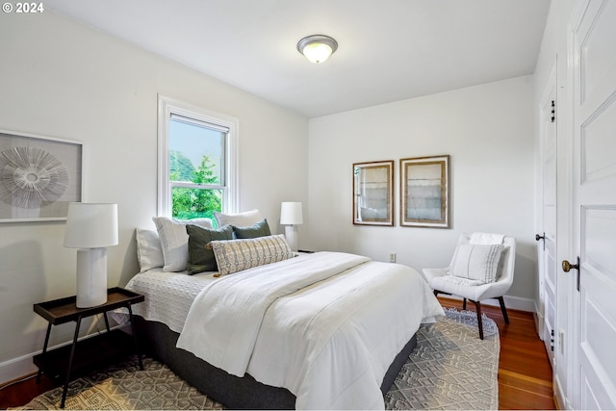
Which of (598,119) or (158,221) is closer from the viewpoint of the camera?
(598,119)

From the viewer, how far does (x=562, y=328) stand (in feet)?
5.39

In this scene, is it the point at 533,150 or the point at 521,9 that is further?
the point at 533,150

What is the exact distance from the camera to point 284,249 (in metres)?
2.73

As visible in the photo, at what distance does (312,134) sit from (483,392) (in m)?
3.90

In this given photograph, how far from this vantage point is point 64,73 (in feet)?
7.25

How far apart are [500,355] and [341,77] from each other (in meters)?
3.00

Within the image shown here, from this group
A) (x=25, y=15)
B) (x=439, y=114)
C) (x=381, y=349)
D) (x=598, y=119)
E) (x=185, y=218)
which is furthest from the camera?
(x=439, y=114)

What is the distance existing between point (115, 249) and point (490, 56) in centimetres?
385

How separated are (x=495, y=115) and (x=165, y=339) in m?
3.95

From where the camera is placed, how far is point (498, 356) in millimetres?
2256

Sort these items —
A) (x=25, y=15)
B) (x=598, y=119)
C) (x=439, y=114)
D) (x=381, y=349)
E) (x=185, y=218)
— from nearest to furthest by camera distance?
1. (x=598, y=119)
2. (x=381, y=349)
3. (x=25, y=15)
4. (x=185, y=218)
5. (x=439, y=114)

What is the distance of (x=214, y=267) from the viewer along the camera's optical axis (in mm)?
2414

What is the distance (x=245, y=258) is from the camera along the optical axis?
237 centimetres

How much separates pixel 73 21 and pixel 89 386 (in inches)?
104

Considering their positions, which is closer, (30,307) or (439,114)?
(30,307)

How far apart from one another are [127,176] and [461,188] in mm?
3600

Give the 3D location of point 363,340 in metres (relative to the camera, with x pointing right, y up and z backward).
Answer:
(0.27, -0.66, -1.44)

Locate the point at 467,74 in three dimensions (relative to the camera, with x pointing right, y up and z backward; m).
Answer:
(1.73, 1.42, -3.18)

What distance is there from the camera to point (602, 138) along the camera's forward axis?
1061 millimetres

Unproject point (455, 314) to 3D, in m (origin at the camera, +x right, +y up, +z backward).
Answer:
(1.55, -1.14, -3.08)

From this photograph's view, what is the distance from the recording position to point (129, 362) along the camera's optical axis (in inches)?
86.2

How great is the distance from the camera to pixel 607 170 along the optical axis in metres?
1.01
